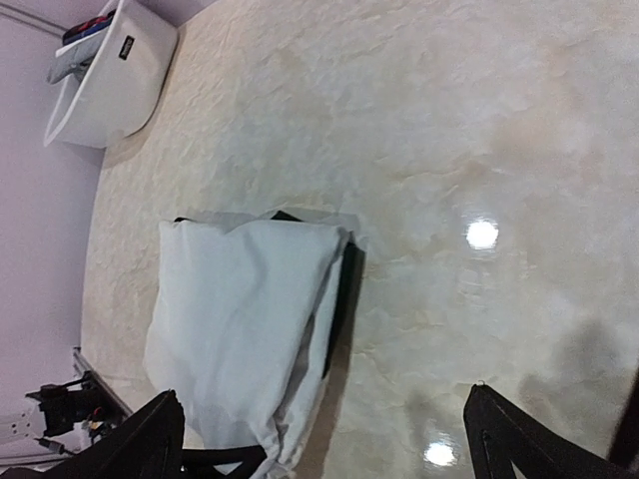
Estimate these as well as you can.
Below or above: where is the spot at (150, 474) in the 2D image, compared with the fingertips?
Below.

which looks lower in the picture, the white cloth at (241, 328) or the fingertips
The fingertips.

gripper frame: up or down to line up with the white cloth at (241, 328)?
Down.

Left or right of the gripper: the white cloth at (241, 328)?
Left.

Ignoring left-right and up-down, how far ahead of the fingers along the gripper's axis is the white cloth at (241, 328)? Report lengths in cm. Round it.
15 cm.

